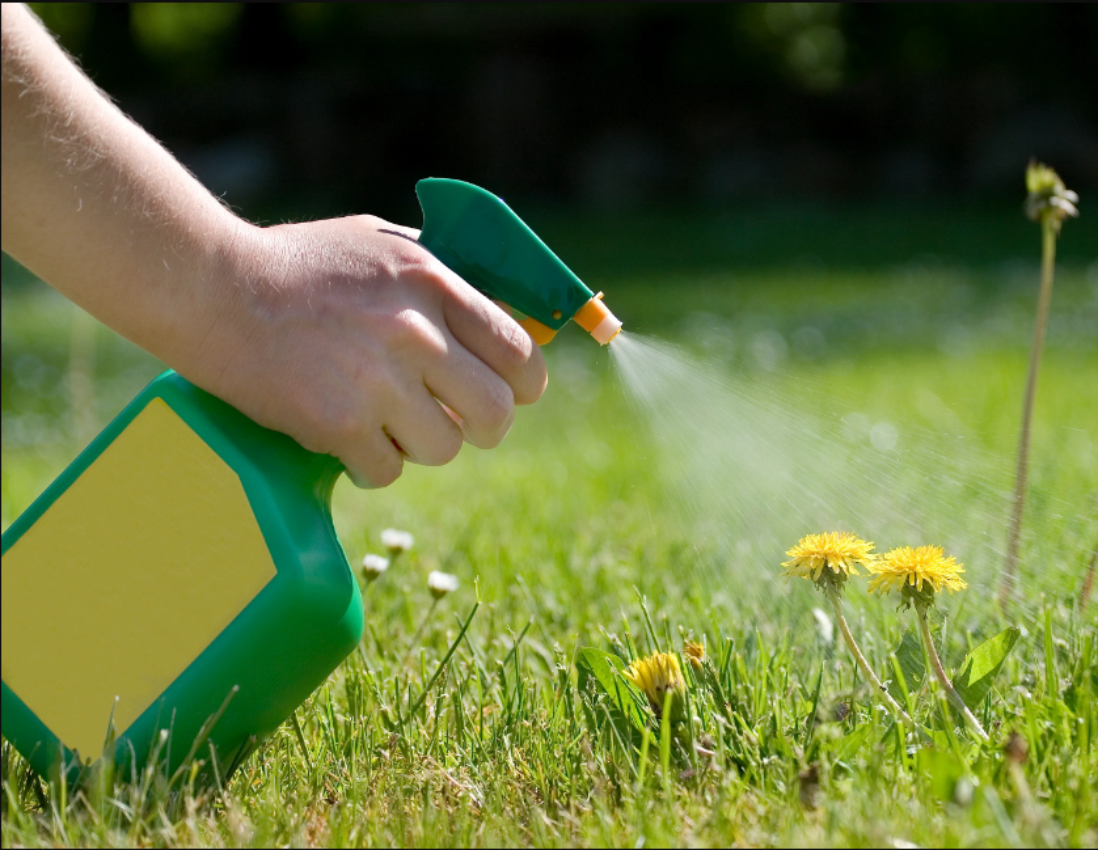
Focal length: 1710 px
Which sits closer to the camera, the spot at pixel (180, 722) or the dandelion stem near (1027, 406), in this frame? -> spot at pixel (180, 722)
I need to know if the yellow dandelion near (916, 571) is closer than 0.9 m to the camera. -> yes
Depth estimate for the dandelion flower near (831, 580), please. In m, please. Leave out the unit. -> 0.656
